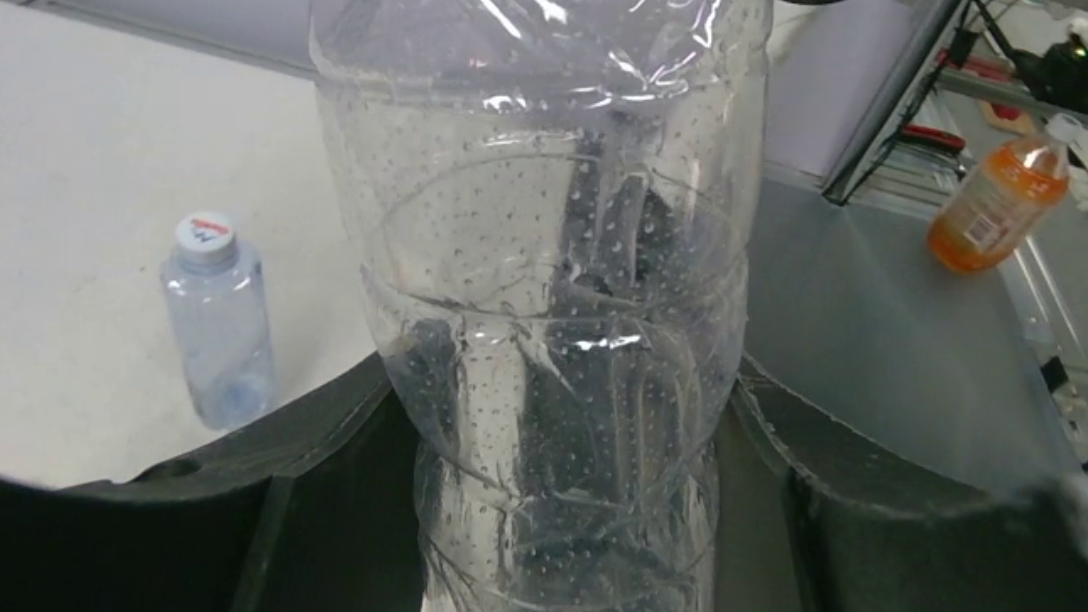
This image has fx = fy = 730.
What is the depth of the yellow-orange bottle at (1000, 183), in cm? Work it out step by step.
True size ≈ 8.6 cm
Edges: (980, 164), (1038, 219)
Size in the image = √((1038 − 980)² + (219 − 164)²) = 80 px
Depth = focal length × true size / size in the image = 730 × 8.6 / 80 = 78.5 cm
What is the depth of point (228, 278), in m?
0.43
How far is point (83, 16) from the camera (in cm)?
83.3
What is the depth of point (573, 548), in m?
0.10
